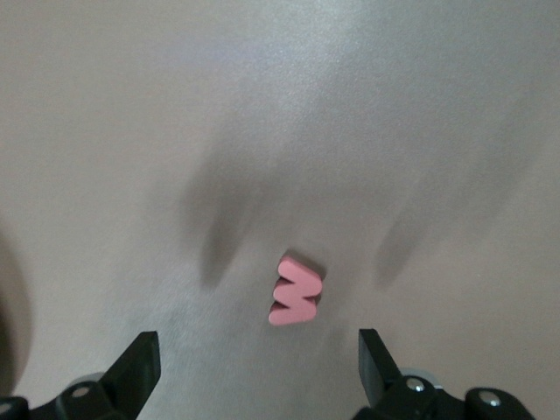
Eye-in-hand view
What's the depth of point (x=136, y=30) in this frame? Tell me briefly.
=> The distance from the camera to point (x=136, y=30) is 0.161 meters.
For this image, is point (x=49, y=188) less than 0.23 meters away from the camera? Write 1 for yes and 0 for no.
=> 1
